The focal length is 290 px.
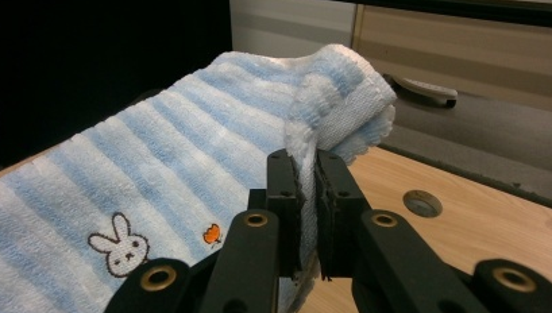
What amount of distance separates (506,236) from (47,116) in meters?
1.332

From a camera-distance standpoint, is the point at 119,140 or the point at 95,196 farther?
the point at 119,140

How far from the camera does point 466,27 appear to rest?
3.625ft

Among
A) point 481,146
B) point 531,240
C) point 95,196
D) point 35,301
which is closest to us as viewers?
point 35,301

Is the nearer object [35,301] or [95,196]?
[35,301]

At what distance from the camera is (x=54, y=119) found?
3.551 feet

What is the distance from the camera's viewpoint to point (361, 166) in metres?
0.449

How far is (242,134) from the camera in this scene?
0.150 m

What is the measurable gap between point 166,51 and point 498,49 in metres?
1.360

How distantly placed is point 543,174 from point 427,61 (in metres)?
0.715

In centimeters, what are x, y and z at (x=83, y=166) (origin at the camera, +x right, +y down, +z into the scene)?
(-8.5, 0.4, 12.9)

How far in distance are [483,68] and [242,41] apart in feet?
3.885

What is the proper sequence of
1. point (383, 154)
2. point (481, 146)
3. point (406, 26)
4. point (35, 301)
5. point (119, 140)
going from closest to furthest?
point (35, 301) < point (119, 140) < point (383, 154) < point (406, 26) < point (481, 146)

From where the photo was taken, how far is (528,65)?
106.0 centimetres

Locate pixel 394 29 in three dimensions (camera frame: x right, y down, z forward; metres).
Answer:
(0.508, -0.545, 1.244)

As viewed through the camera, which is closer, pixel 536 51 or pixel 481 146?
pixel 536 51

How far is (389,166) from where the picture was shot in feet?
1.470

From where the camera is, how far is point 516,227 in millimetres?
357

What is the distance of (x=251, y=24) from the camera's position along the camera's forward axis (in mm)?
1581

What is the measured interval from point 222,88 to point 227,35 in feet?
4.295

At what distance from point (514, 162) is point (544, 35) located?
58.6 centimetres

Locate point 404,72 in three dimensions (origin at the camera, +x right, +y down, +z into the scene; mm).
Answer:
(583, -384, 1326)

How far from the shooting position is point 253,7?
1518 millimetres
